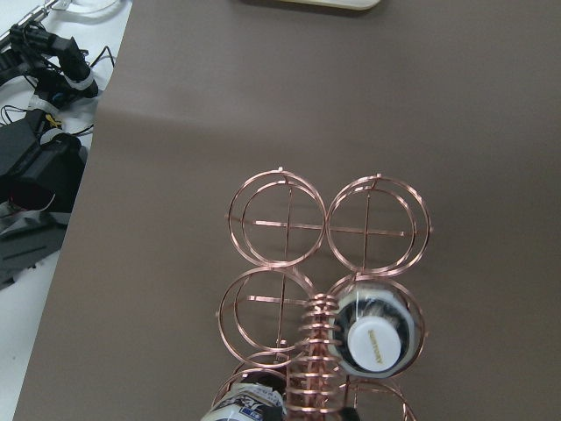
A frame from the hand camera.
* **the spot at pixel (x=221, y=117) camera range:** 53 cm
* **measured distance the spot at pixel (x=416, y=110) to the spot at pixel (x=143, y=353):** 45 cm
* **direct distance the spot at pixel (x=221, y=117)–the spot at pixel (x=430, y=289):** 34 cm
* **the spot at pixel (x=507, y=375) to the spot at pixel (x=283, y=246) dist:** 30 cm
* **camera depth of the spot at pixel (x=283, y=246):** 51 cm
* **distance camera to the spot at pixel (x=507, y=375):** 47 cm
